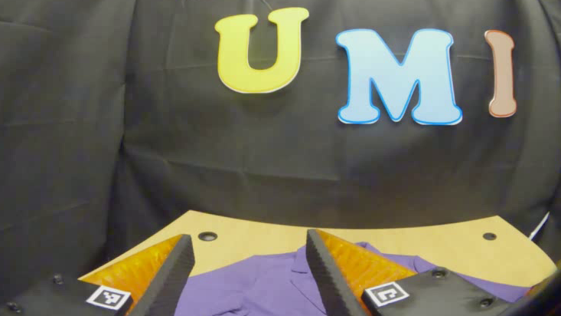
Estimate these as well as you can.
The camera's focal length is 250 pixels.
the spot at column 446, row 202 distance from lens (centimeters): 69.2
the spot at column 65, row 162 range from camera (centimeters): 72.2
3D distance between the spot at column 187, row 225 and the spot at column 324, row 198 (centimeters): 47.1
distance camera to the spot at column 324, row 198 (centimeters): 80.0
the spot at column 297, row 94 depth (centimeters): 77.6
